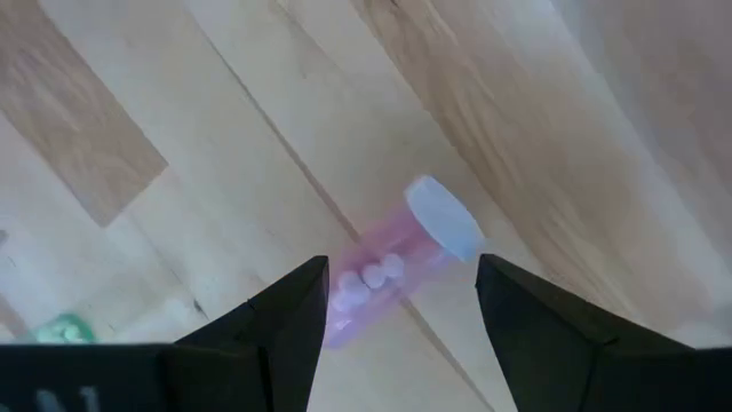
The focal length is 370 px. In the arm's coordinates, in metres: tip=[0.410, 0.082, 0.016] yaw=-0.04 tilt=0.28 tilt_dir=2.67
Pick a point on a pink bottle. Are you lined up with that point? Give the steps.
Pink bottle: pixel (395, 258)
Going straight down, the gripper lands at: (415, 250)
Gap right in the picture ≈ -0.007 m
Gap up in the picture ≈ -0.003 m
Picture right, in the arm's axes = (cos(yaw), sin(yaw)) = (cos(-0.04), sin(-0.04)) = (0.999, -0.040)
Picture up, in the arm's axes = (-sin(yaw), cos(yaw)) = (0.040, 0.999)
Move = gap right * picture right + gap up * picture up = -0.007 * (0.999, -0.040) + (-0.003) * (0.040, 0.999) = (-0.007, -0.003) m
Goal = tip + move = (0.410, 0.082) + (-0.007, -0.003) = (0.403, 0.079) m
Distance to move = sqrt((-0.007)^2 + (-0.003)^2) = 0.008 m
Lined up (within 0.02 m)? 0.008 < 0.02, so yes
